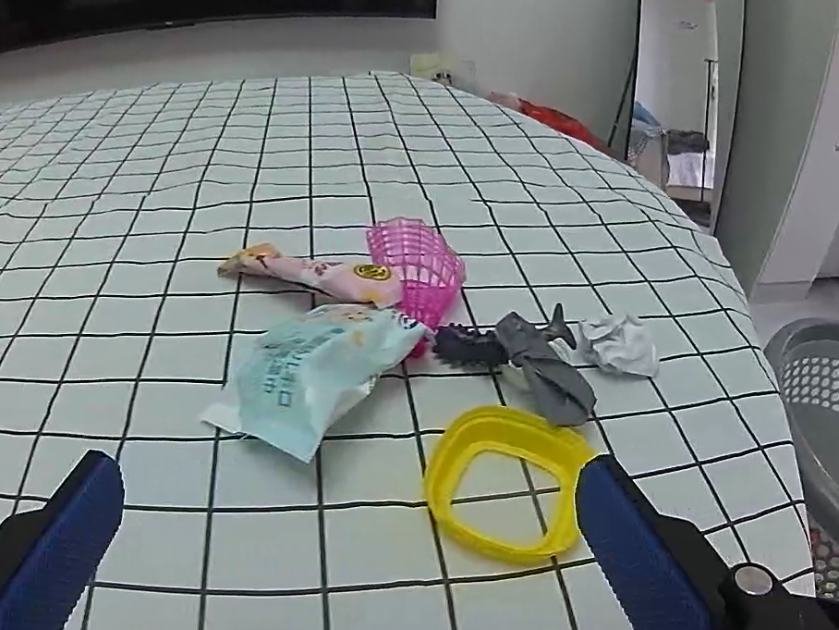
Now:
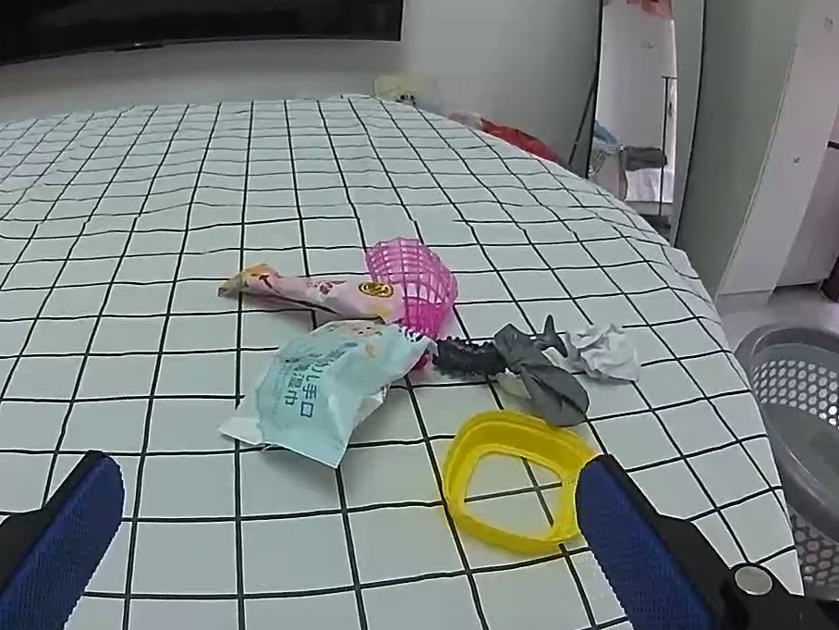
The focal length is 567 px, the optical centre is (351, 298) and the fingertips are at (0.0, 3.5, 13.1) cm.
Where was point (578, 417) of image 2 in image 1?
[582, 415]
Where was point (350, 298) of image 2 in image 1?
[344, 280]
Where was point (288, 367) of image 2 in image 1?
[269, 354]
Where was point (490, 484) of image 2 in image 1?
[481, 486]
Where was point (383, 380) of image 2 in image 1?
[371, 369]
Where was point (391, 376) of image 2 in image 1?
[381, 365]
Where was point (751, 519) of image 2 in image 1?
[768, 535]
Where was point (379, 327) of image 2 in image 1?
[370, 313]
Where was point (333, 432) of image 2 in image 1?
[308, 423]
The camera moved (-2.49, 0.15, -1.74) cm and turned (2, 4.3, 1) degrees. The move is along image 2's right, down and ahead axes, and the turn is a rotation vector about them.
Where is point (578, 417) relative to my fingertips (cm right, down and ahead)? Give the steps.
Match in image 1: (582, 415)
Lens distortion: large, but it has little effect on this depth
Corrected for the turn = (582, 415) rotated by (-2, -4.3, -1) degrees = (537, 429)
Parallax in x = 537 - 578 = -41 px
Pixels from centre = 537 - 351 = 186 px
Depth = (focal length · move right - pixels from centre · move ahead) / parallax = (567 · (-2.49) - 186 · (-1.74)) / (-41) = (-1411.83 - (-323.64)) / (-41) = -1088.19 / (-41) = 26.5 cm
Right of the camera ≈ 11.5 cm
Down from the camera ≈ 6.0 cm
Offset = (right, down, depth) - fingertips = (11.5, 6.0, 26.5) - (0.0, 3.5, 13.1) = (11.5, 2.5, 13.4) cm
Is that point where the fingertips would close? no
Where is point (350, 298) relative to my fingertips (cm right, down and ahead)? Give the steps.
Match in image 1: (344, 280)
Lens distortion: small
Corrected for the turn = (344, 280) rotated by (-2, -4.3, -1) degrees = (301, 300)
Parallax in x = 301 - 350 = -49 px
Pixels from centre = 301 - 351 = -50 px
Depth = (focal length · move right - pixels from centre · move ahead) / parallax = (567 · (-2.49) - (-50) · (-1.74)) / (-49) = (-1411.83 - 87) / (-49) = -1498.83 / (-49) = 30.6 cm
Right of the camera = (x - centre x) · depth / focal length = (350 - 351) · 30.6 / 567 = -0.1 cm
Down from the camera = (y - centre y) · depth / focal length = (298 - 298) · 30.6 / 567 = 0.0 cm
Offset = (right, down, depth) - fingertips = (-0.1, 0.0, 30.6) - (0.0, 3.5, 13.1) = (-0.1, -3.5, 17.5) cm
Is that point where the fingertips would close? no
